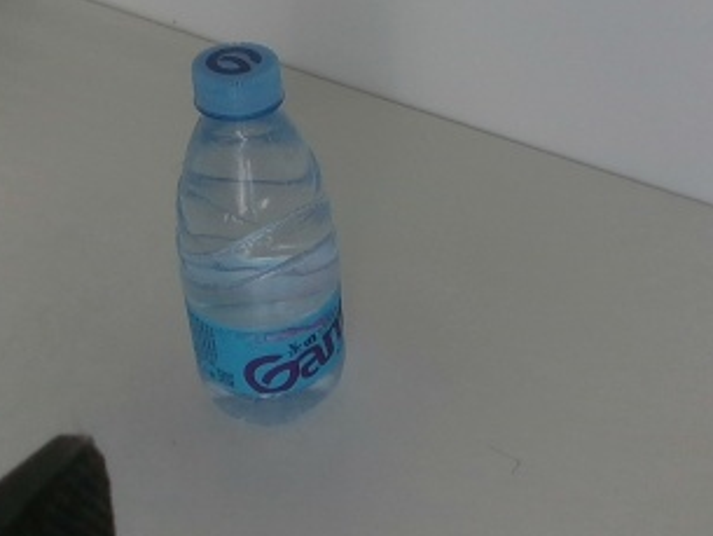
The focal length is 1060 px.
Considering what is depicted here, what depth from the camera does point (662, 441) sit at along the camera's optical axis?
1.482ft

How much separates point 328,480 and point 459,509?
0.056 m

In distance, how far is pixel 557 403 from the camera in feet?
1.542

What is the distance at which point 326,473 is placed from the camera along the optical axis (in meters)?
0.447

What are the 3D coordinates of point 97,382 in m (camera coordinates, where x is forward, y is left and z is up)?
(0.491, 0.119, -0.052)

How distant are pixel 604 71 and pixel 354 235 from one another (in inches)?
6.22

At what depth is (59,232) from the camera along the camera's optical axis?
22.62 inches

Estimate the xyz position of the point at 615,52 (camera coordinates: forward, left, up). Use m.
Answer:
(0.542, -0.134, 0.111)

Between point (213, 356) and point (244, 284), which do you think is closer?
point (244, 284)

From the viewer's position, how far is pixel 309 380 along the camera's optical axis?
443 millimetres

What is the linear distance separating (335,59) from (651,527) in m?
0.353

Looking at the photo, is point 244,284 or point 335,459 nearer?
point 244,284

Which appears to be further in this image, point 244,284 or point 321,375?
point 321,375

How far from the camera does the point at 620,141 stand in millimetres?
573

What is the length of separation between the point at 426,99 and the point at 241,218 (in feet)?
0.892

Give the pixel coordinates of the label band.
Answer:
(272, 361)

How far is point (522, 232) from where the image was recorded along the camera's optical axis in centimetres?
56.0

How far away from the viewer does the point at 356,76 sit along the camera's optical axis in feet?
2.137
